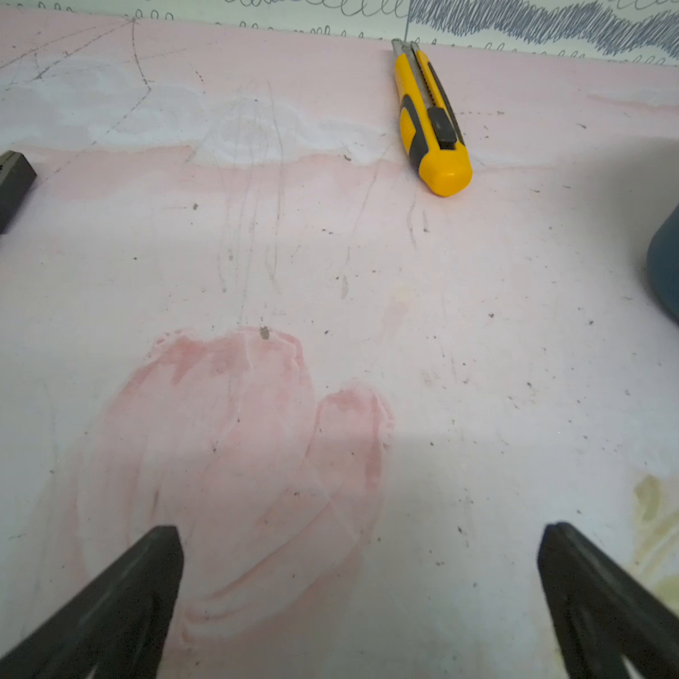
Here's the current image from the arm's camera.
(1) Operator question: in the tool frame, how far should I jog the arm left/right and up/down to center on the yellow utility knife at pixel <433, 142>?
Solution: 1.7 inches right, then 3.2 inches up
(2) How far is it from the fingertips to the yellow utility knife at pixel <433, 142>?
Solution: 8.1 inches
